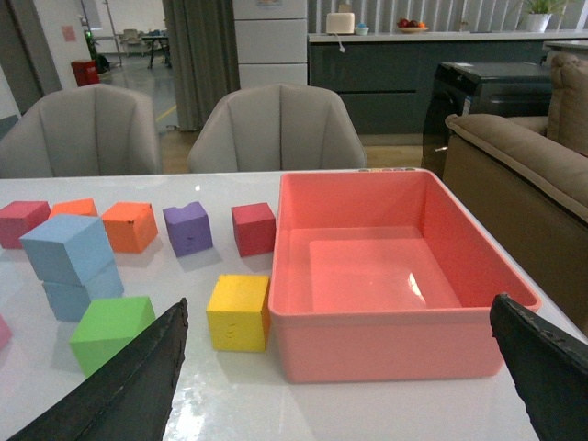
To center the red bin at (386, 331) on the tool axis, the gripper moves 7.4 centimetres right and 17.8 centimetres down.
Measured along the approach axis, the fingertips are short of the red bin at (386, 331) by 16.1 centimetres.
